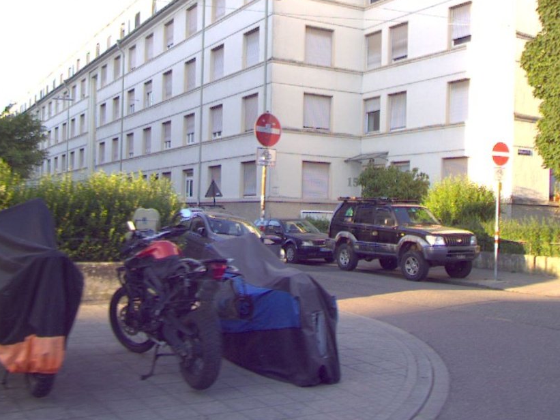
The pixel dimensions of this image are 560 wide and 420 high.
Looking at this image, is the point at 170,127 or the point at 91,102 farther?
the point at 91,102

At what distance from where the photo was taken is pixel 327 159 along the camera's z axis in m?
32.1

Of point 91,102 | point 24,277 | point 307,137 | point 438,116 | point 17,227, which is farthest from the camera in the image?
point 91,102

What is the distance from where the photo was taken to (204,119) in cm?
3607

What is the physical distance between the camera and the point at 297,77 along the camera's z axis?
1225 inches

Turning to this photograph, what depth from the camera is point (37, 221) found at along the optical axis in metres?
6.04

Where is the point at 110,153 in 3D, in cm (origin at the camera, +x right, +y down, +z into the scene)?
(-1319, -423, 5142)

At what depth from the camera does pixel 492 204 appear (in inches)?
911

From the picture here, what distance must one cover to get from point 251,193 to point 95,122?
27837 mm

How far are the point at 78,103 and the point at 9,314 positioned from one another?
190 feet

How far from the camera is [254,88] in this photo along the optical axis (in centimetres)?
3141

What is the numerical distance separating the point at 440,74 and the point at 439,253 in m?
13.9

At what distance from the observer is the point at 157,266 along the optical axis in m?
5.99

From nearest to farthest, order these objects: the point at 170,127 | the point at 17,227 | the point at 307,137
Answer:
the point at 17,227, the point at 307,137, the point at 170,127

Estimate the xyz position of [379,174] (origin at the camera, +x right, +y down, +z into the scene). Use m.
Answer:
(3.80, -1.29, 26.18)

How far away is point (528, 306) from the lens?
11.2 meters

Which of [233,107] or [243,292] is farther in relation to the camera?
[233,107]

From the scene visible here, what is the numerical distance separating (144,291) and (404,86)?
84.8 ft

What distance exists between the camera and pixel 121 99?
48829 millimetres

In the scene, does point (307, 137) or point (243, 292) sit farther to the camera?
point (307, 137)

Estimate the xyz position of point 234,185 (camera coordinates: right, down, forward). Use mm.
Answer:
(-2231, -1190, 32918)

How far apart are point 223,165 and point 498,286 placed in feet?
68.0

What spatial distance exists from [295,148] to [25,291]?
26.7 meters
